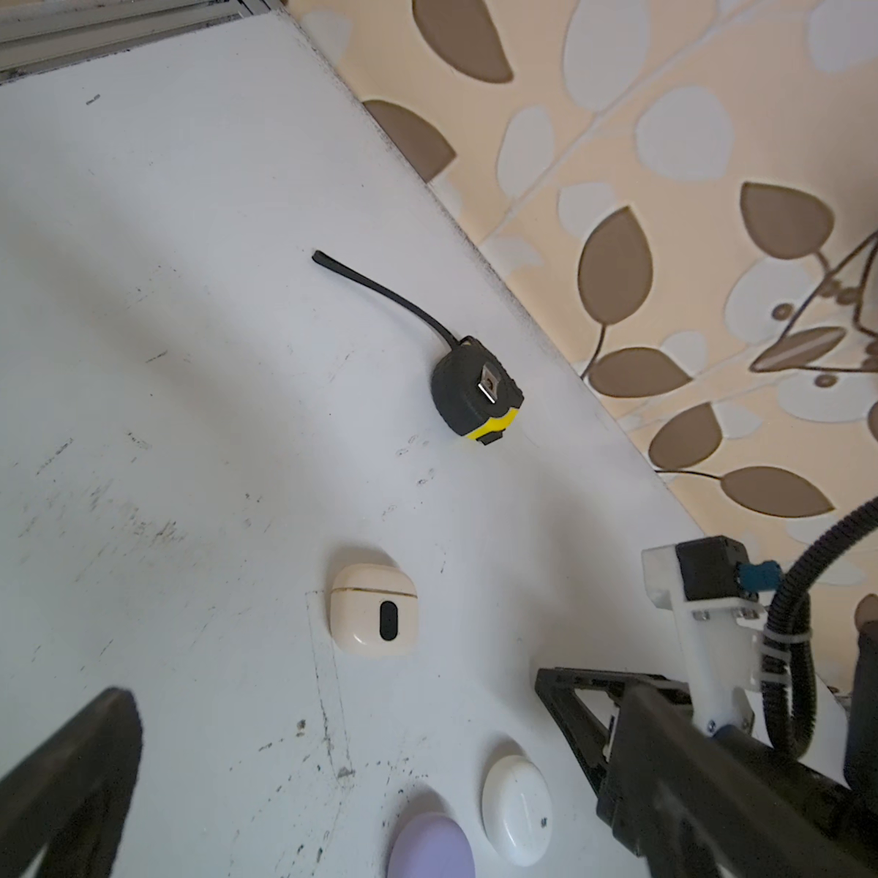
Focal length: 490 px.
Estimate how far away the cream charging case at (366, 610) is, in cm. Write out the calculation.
Actual size ≈ 5.0 cm
Edge pixels: (329, 610), (418, 610)
Size in the image = 418 - 329 = 89 px
Depth = focal length × actual size / size in the image = 490 × 5.0 / 89 = 27.5 cm
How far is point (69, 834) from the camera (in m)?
0.079
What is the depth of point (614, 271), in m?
0.502
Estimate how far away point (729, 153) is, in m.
0.408
